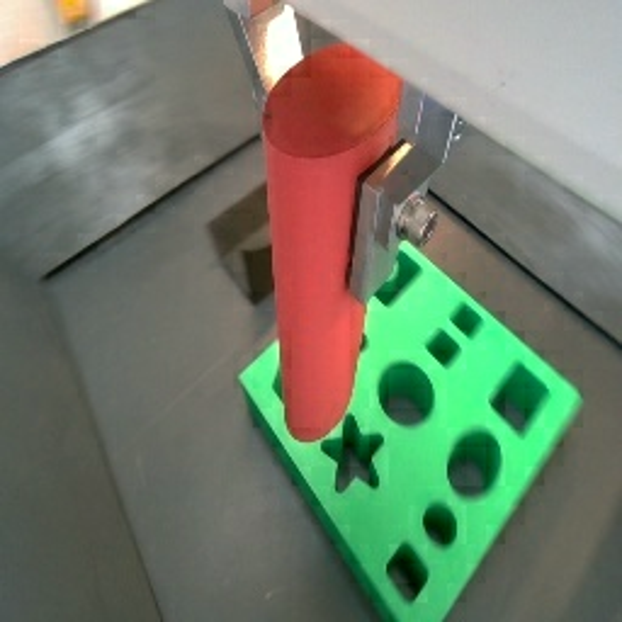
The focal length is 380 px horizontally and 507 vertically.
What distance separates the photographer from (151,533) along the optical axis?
0.362m

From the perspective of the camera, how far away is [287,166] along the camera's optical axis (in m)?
0.124

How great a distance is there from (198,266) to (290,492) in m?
0.270

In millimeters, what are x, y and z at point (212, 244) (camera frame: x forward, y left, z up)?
(542, 130, 74)

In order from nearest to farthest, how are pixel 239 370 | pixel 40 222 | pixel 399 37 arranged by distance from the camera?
pixel 399 37, pixel 239 370, pixel 40 222

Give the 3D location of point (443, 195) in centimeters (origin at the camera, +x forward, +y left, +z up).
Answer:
(54.7, -20.1, 12.8)

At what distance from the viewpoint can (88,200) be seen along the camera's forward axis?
544 mm

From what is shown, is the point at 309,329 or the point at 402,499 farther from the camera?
the point at 402,499

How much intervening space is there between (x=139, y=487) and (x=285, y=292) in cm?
30.4

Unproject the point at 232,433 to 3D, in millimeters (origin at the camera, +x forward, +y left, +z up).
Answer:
(405, 77, -96)

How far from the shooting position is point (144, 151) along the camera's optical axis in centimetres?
57.3

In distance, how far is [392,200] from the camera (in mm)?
119

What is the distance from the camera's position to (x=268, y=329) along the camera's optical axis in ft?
1.529

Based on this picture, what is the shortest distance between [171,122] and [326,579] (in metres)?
0.524

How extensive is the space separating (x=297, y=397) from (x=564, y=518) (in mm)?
296

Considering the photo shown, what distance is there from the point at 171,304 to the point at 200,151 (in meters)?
0.219

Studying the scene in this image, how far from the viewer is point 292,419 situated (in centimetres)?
23.0

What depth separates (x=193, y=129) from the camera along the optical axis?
0.601 meters

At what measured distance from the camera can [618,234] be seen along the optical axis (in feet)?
1.395

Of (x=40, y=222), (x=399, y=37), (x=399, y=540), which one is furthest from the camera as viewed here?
(x=40, y=222)

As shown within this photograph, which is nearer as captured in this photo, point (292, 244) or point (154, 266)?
point (292, 244)

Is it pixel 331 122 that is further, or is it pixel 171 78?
pixel 171 78

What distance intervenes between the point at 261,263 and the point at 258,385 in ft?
0.414
